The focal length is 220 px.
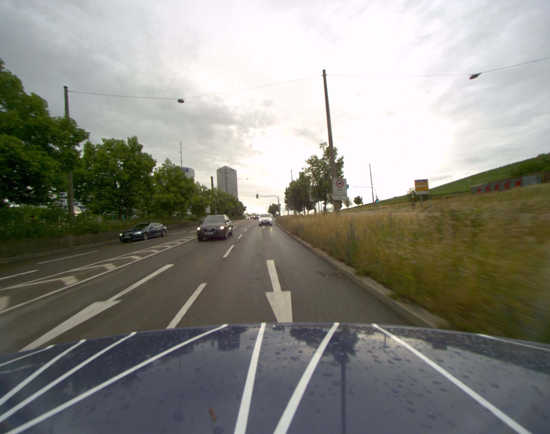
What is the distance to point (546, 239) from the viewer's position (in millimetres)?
4867

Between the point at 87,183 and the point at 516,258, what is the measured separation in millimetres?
25633

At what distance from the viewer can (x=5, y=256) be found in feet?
34.0

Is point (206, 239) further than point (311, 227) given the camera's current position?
Yes

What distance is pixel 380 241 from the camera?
283 inches

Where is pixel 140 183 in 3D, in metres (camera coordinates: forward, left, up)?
(20.82, 13.48, 3.36)

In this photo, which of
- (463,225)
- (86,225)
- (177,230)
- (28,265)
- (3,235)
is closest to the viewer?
(463,225)

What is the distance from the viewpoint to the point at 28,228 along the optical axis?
1210cm

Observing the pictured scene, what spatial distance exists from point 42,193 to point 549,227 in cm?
2083

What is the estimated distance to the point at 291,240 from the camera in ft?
41.4

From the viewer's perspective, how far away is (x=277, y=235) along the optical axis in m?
15.5

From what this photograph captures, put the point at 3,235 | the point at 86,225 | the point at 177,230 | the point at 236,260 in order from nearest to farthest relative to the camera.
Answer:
the point at 236,260
the point at 3,235
the point at 86,225
the point at 177,230

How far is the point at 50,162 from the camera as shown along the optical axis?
11.0 meters

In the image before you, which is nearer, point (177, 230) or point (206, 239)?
point (206, 239)

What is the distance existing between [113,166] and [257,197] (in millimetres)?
33260

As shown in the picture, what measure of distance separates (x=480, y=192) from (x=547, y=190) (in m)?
9.83

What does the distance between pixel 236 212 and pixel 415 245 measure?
7391 cm

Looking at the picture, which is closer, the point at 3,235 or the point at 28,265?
the point at 28,265

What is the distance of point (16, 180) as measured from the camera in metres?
9.90

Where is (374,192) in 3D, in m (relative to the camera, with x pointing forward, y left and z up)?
(53.97, -24.05, 6.01)

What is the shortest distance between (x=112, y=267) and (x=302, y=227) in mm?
9907

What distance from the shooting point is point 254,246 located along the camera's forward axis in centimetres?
1091

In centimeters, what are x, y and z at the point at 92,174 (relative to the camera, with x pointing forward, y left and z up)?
(1831, 1621, 378)
